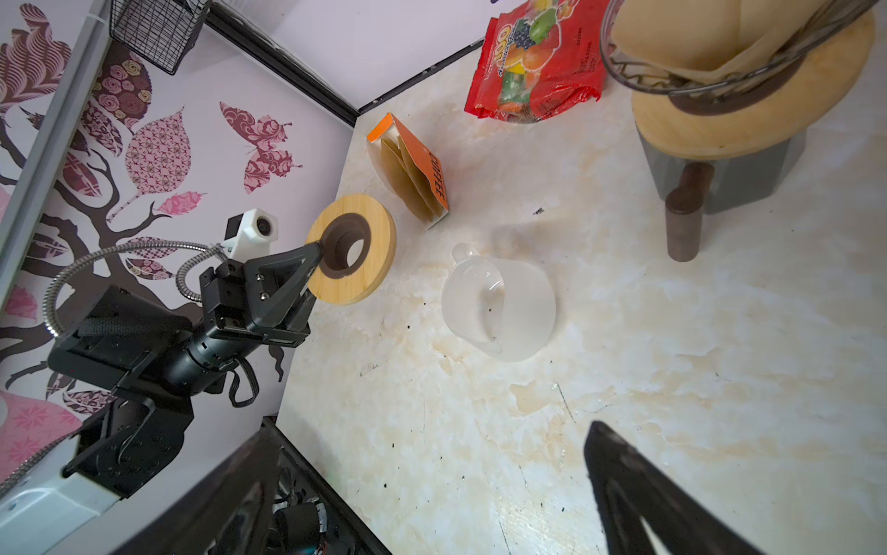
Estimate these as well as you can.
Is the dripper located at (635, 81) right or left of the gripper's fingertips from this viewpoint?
Right
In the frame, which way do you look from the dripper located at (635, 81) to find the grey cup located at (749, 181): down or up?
Down
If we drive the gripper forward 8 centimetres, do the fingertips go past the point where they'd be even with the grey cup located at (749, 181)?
No
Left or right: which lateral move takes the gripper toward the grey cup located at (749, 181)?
Right
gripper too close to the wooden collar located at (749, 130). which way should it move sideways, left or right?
Left
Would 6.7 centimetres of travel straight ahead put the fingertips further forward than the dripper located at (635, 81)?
No
